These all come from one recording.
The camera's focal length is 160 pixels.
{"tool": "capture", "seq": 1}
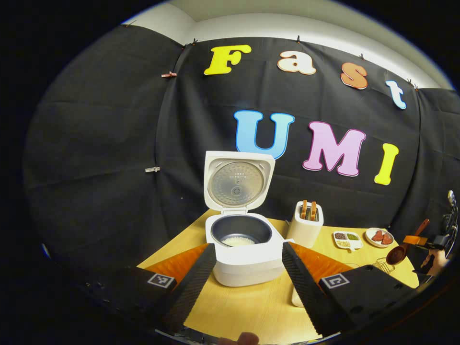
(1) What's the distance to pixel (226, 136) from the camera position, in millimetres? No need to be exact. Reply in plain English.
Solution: Pixel (226, 136) appears at a camera distance of 850 mm.
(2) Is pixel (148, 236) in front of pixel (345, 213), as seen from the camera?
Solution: No
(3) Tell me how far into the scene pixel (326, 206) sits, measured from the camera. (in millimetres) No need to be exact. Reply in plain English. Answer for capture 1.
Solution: Pixel (326, 206) lies at roughly 713 mm from the camera.
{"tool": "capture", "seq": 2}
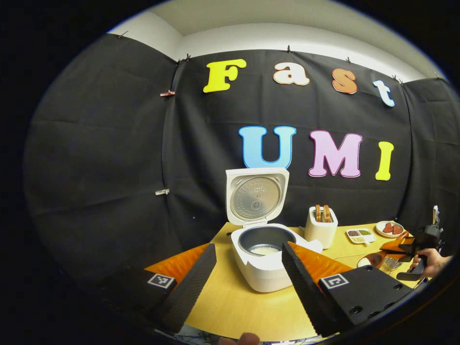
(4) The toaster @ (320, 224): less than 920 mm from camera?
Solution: Yes
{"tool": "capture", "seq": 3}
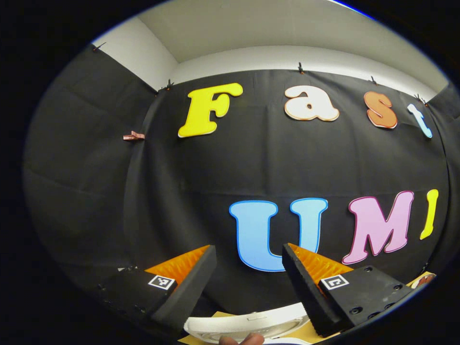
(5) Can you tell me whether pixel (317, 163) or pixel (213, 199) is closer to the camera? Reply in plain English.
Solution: Of pixel (317, 163) and pixel (213, 199), the lower depth value goes to pixel (317, 163).
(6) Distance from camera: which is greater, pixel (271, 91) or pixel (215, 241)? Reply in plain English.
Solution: Comparing how far pixel (271, 91) and pixel (215, 241) are from the camera, the farther is pixel (271, 91).
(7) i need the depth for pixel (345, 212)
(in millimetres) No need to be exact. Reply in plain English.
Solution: Pixel (345, 212) has a depth from the camera of 384 mm.
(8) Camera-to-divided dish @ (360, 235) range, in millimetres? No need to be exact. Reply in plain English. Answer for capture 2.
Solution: The z-distance from the camera to the divided dish @ (360, 235) is 511 mm.
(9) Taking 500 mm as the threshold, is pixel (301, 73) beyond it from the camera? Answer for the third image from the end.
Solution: Yes
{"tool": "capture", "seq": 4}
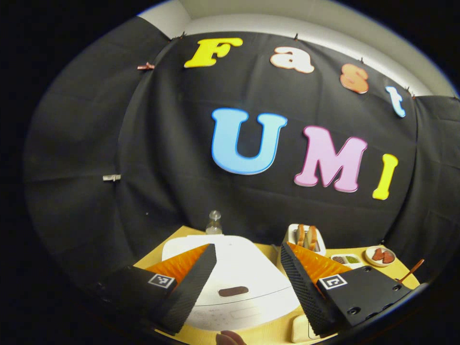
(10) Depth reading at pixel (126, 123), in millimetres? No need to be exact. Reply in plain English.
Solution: Looking through the camera, pixel (126, 123) is about 655 mm away.
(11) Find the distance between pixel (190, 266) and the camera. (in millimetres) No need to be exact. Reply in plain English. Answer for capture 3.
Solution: Judging by eye, pixel (190, 266) is 93 mm from the camera.
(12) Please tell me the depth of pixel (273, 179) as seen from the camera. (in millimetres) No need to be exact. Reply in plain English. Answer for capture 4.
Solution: From the lens, pixel (273, 179) is about 640 mm away.
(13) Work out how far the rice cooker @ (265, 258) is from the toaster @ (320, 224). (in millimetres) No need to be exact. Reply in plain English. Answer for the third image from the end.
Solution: Between the rice cooker @ (265, 258) and the toaster @ (320, 224), the distance is 331 mm.
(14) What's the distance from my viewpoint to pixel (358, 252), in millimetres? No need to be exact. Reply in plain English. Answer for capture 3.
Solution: Pixel (358, 252) sits 313 mm from the camera.
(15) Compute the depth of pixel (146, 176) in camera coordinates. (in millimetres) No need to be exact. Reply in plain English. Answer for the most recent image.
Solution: Seen from the camera, pixel (146, 176) lies at a depth of 721 mm.
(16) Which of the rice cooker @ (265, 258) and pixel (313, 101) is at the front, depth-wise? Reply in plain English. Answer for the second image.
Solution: Between the rice cooker @ (265, 258) and pixel (313, 101), the one closer to the camera is the rice cooker @ (265, 258).
